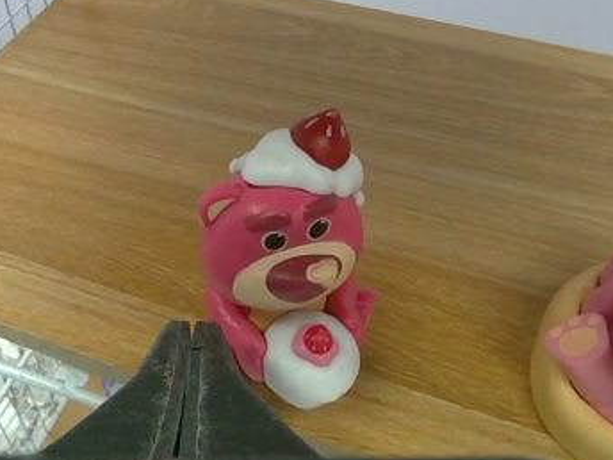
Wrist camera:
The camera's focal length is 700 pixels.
Determine the physical width of the pink bear toy at (282, 225). [centimeters] No need to be exact. Number only.
Answer:
3
What's the z-distance of the pink bear toy at (282, 225) from the camera? [centimeters] No need to be exact. Number only.
Answer:
14
